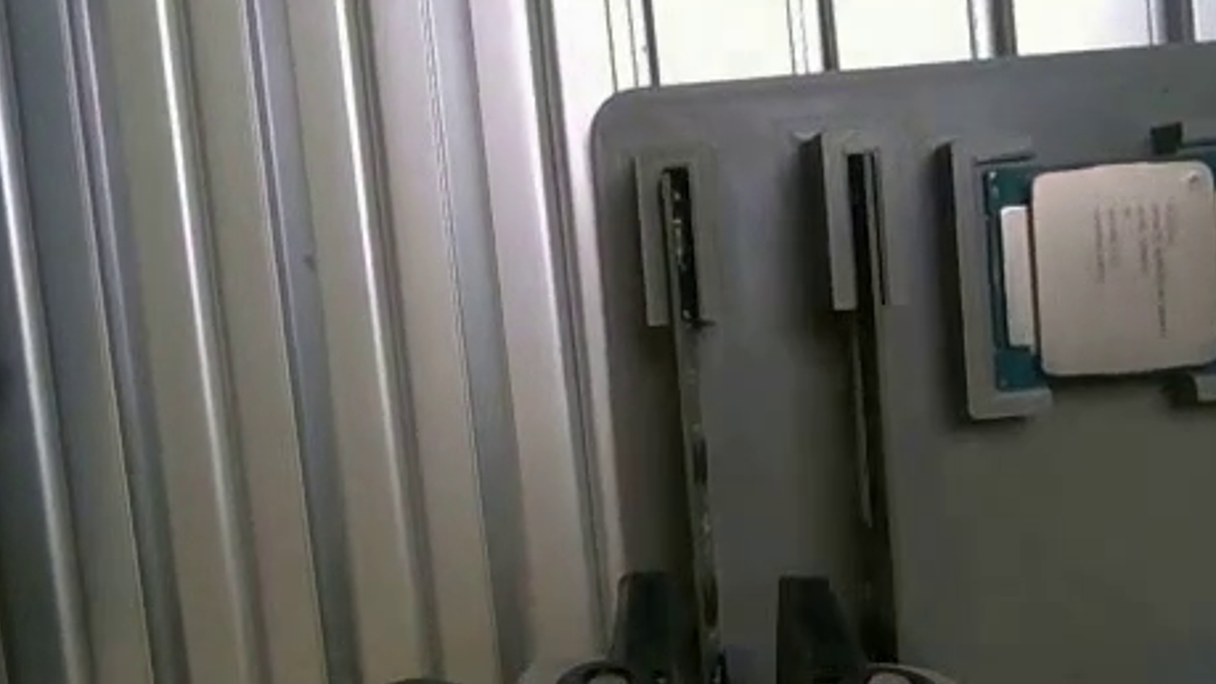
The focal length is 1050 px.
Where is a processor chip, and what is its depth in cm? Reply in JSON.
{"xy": [1124, 231], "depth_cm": 21.0}
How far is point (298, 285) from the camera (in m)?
0.24
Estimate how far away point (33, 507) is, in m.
0.24
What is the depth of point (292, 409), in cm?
23.8
